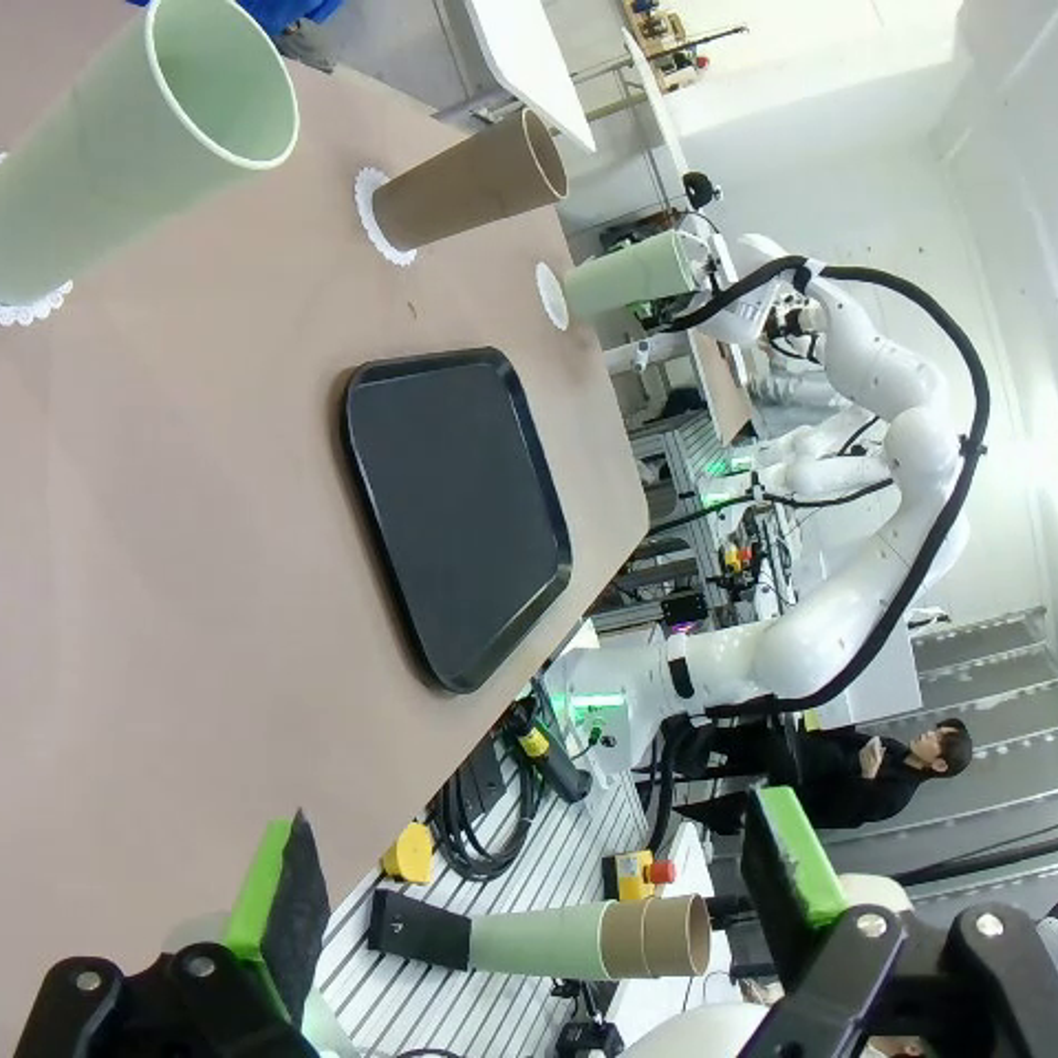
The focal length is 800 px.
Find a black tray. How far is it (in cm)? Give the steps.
Pixel: (439, 428)
Edges: (415, 359), (509, 650)
Span in pixels = √((509 - 415)² + (650 - 359)²) = 306 px
Physical span ≈ 26.2 cm
Distance = focal length × physical span / span in pixels = 800 × 26.2 / 306 = 68.5 cm
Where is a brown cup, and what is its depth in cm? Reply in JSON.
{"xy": [497, 175], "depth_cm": 59.9}
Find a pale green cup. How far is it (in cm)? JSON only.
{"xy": [649, 270], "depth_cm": 106.8}
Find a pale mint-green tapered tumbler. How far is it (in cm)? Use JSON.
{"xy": [179, 115], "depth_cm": 22.3}
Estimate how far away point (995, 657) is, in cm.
503.6
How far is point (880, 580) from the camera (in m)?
0.974
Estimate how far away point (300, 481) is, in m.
0.498
